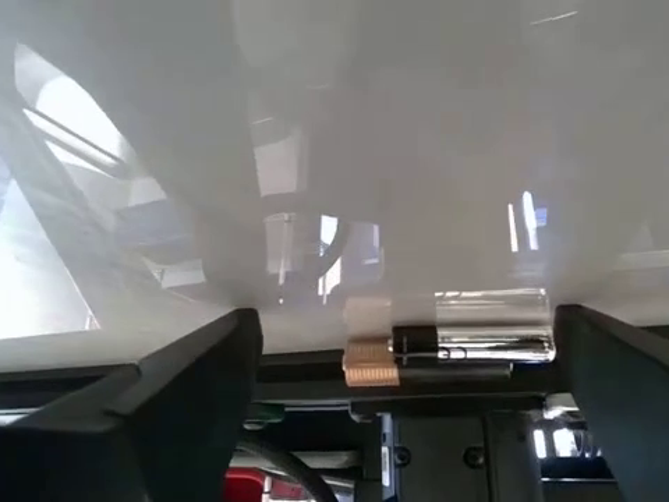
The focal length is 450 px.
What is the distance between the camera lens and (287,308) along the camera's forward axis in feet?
0.362

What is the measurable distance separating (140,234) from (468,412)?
0.100 meters

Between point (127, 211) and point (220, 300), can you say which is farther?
point (220, 300)

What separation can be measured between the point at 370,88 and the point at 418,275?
0.049m

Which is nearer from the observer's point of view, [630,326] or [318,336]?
[630,326]

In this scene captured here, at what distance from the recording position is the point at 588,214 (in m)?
0.069

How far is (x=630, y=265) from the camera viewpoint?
84mm

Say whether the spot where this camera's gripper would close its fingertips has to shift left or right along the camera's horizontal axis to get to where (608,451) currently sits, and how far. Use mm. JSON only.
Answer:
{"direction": "right", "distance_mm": 36}

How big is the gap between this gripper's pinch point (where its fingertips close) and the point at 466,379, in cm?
2.3

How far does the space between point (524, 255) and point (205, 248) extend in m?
0.060

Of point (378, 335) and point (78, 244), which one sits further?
point (378, 335)

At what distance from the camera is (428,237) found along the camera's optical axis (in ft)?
0.256

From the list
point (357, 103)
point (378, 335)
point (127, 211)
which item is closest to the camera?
point (357, 103)

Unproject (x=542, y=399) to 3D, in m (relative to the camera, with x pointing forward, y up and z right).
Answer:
(0.118, -0.040, 0.057)

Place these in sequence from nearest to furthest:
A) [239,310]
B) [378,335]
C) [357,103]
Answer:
[357,103]
[239,310]
[378,335]

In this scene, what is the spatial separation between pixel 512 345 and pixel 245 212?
0.075m

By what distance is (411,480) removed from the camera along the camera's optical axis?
0.432 feet

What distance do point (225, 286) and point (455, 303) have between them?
52 mm

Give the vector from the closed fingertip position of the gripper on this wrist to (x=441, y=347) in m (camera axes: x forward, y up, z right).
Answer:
(0.005, -0.006, 0.008)

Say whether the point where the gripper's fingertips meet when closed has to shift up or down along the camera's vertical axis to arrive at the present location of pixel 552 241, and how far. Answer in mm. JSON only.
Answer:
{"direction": "up", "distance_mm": 20}

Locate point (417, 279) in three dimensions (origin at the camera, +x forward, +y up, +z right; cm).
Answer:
(9.3, -0.6, 1.7)

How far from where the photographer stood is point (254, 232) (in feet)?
0.261

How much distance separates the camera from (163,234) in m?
0.083

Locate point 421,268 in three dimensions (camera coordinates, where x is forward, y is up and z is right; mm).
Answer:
(88, -3, 17)

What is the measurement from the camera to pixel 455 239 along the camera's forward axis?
7.8cm

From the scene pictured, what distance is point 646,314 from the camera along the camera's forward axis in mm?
106
